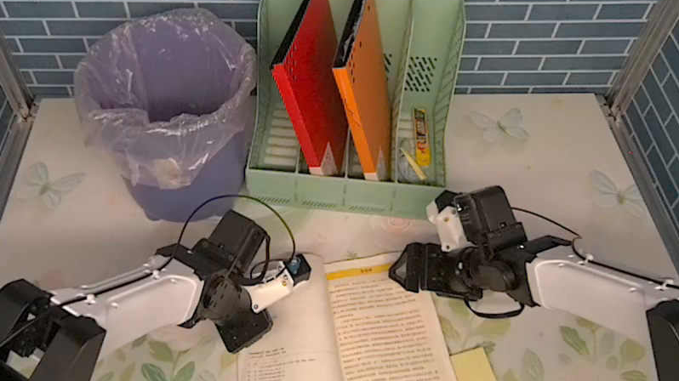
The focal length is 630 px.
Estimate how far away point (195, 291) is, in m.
0.64
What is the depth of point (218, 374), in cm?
88.4
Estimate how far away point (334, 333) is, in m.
0.92
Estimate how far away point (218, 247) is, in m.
0.75
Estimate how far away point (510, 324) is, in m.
0.94
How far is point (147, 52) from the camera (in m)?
0.98
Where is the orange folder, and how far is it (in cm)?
(358, 64), 87.9 cm
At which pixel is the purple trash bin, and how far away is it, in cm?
(165, 99), 104.0 cm
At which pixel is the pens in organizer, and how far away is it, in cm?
(422, 156), 112.8 cm
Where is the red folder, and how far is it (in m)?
(309, 73), 0.873 m
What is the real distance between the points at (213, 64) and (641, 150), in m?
0.84
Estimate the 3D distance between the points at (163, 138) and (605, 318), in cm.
54.2
